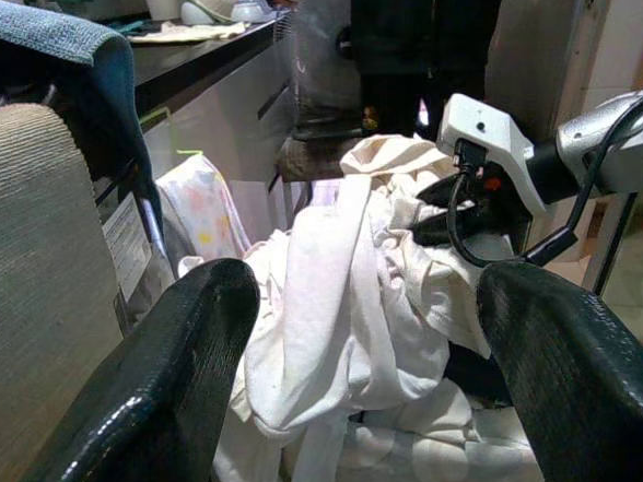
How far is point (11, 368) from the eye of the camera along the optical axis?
0.650ft

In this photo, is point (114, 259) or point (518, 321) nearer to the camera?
point (518, 321)

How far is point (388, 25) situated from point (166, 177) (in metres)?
0.63

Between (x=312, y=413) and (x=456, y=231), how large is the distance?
0.17 metres

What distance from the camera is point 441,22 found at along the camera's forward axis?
3.156 feet

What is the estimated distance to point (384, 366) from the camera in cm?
35.1

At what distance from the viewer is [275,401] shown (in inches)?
12.83

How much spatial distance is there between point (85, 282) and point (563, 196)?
1.058ft

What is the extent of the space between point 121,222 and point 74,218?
6.6cm

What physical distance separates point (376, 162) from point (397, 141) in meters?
0.04

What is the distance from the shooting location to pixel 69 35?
25.4cm

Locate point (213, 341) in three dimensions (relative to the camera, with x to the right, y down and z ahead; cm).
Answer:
(-1.9, 1.8, 7.8)

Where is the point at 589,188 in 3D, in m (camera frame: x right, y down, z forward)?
(0.179, -0.035, 0.290)

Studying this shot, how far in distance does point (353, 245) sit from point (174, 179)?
1.325 ft

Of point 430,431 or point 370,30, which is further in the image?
point 370,30

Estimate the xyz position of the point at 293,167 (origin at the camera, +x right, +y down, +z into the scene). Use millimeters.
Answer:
(-86, -226, 1367)

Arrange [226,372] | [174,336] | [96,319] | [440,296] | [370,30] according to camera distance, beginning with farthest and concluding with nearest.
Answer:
[370,30]
[440,296]
[96,319]
[226,372]
[174,336]

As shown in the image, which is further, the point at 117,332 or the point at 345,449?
the point at 345,449

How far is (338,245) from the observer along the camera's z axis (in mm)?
371

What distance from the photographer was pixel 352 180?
43.9cm

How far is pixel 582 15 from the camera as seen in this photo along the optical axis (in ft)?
3.28

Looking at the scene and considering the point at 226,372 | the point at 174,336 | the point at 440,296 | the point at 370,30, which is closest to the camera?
the point at 174,336

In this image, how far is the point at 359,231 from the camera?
0.38m
